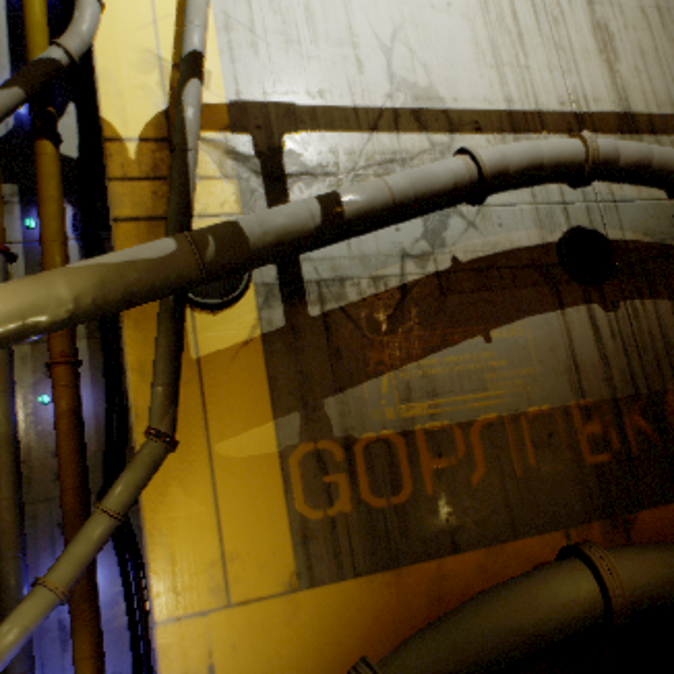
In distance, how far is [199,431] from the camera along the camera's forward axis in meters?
6.86

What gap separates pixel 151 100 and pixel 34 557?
492 centimetres

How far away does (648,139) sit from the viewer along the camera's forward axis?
909 cm

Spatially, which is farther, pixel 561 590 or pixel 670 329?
pixel 670 329

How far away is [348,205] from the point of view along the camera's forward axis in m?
6.53

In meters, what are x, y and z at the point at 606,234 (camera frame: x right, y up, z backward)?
(3.63, 1.36, -8.47)

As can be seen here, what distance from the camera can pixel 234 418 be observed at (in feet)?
22.8

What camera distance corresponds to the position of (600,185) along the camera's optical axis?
28.5 ft

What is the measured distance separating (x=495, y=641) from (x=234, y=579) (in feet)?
8.36

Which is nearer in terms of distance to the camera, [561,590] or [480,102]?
[561,590]

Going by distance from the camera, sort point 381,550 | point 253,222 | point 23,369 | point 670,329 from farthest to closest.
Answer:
1. point 670,329
2. point 23,369
3. point 381,550
4. point 253,222

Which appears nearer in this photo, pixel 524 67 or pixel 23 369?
pixel 23 369

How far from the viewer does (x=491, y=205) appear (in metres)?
8.27

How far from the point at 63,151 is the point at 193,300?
2.41m

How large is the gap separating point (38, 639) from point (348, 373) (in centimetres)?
382

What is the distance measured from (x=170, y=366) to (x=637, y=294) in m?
5.83

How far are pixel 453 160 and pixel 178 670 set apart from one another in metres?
5.62

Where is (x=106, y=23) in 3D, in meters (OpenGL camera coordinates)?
(-2.49, 3.48, -8.07)

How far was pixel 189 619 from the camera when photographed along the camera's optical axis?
6.33m

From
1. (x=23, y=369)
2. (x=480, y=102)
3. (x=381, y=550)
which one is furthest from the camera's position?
(x=480, y=102)

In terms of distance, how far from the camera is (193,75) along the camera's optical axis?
7485 mm

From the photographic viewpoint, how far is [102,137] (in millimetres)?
7646

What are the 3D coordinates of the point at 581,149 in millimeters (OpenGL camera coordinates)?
(2804, 2118, -7260)
